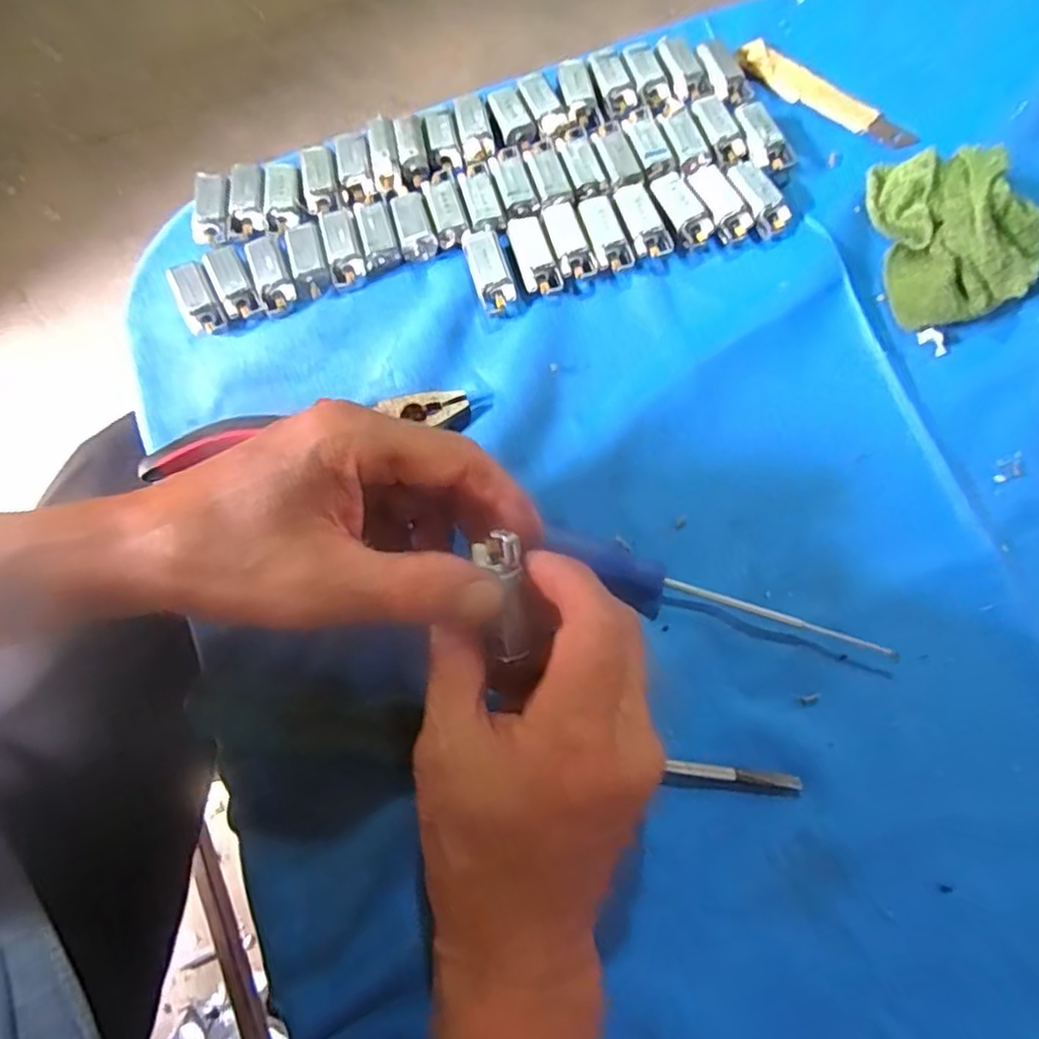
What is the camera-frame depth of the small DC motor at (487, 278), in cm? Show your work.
Edge pixels: (477, 231), (505, 315)
Physical span parallel to the image plane ≈ 4.8 cm
Apparent span = sqrt((505 - 477)^2 + (315 - 231)^2) = 89 px
Focal length ≈ 670 px
Depth = focal length * physical span / apparent span = 670 * 4.8 / 89 = 36.1 cm
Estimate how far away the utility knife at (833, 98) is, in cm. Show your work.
Edge pixels: (738, 49), (903, 148)
Physical span parallel to the image plane ≈ 11.5 cm
Apparent span = sqrt((903 - 738)^2 + (148 - 49)^2) = 192 px
Depth = focal length * physical span / apparent span = 670 * 11.5 / 192 = 40.1 cm
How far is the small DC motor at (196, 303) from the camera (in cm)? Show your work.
Edge pixels: (180, 264), (211, 334)
Physical span parallel to the image plane ≈ 4.1 cm
Apparent span = sqrt((211 - 180)^2 + (334 - 264)^2) = 77 px
Depth = focal length * physical span / apparent span = 670 * 4.1 / 77 = 35.7 cm
